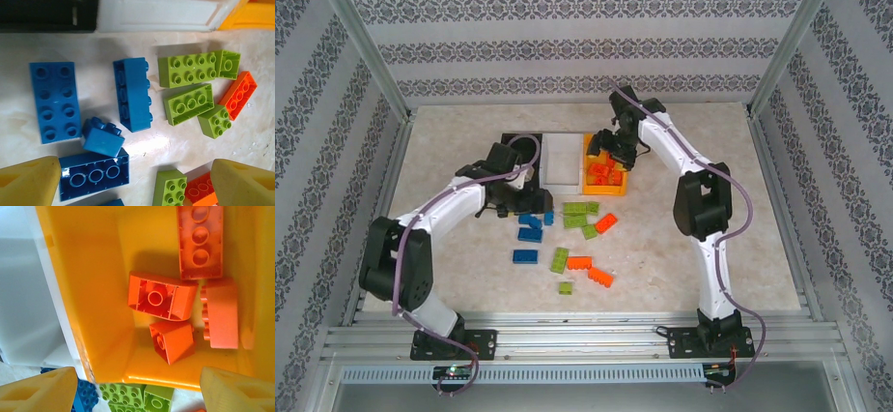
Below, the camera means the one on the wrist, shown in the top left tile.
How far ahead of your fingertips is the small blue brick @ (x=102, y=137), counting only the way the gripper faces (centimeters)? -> Only counting the approach direction, the small blue brick @ (x=102, y=137) is forward of the fingertip plane by 4.4 centimeters.
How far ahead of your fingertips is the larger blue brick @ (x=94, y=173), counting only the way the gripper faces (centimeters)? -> Only counting the approach direction, the larger blue brick @ (x=94, y=173) is forward of the fingertip plane by 4.3 centimeters.
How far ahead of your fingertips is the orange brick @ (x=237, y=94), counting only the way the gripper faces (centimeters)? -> Only counting the approach direction, the orange brick @ (x=237, y=94) is forward of the fingertip plane by 14.1 centimeters.
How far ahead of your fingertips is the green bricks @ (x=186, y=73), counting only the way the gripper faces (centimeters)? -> Only counting the approach direction, the green bricks @ (x=186, y=73) is forward of the fingertip plane by 10.5 centimeters.
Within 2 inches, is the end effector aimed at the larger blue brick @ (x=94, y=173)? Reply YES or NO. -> NO.
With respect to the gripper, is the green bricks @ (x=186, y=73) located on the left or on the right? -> With respect to the fingers, the green bricks @ (x=186, y=73) is located on the right.
